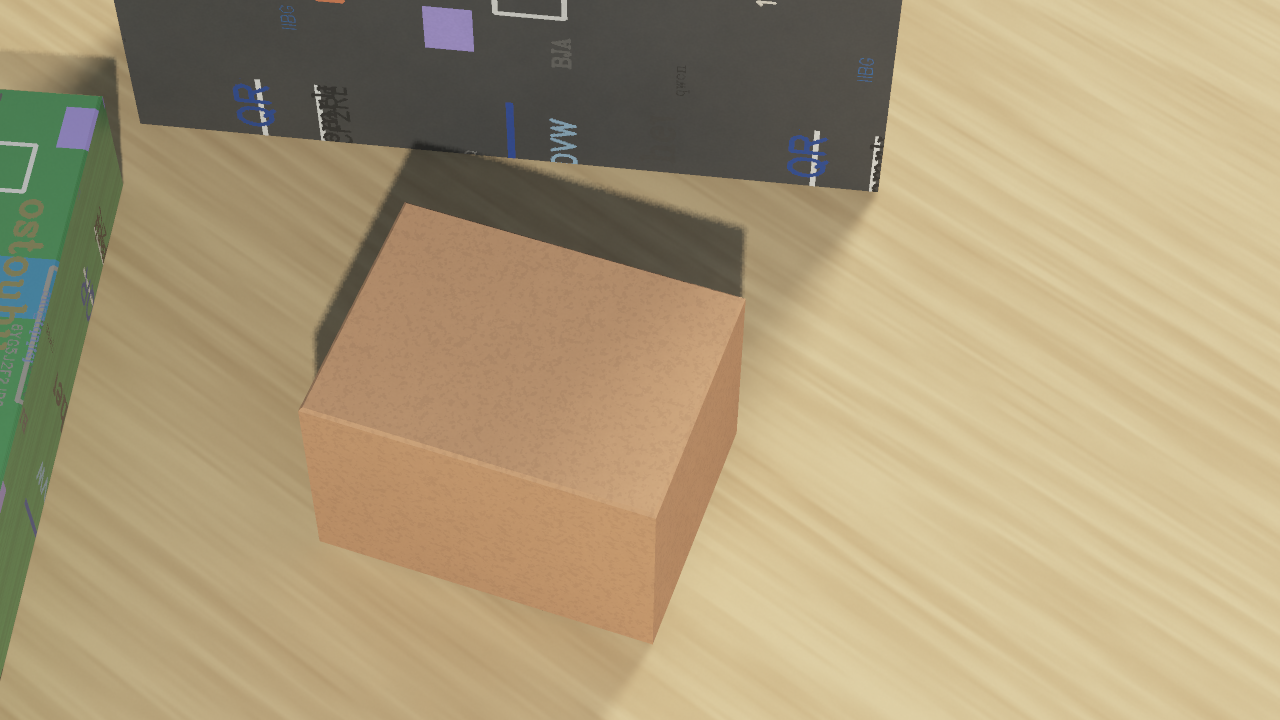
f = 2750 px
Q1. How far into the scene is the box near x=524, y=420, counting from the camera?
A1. about 628 mm

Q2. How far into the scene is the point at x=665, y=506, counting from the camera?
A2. about 622 mm

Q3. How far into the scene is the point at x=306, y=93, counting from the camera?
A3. about 735 mm

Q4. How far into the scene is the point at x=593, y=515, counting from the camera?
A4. about 622 mm

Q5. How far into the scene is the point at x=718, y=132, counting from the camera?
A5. about 729 mm

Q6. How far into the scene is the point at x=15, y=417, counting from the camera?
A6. about 653 mm

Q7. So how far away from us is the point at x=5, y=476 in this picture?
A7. about 645 mm

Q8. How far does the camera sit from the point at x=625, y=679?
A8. about 656 mm

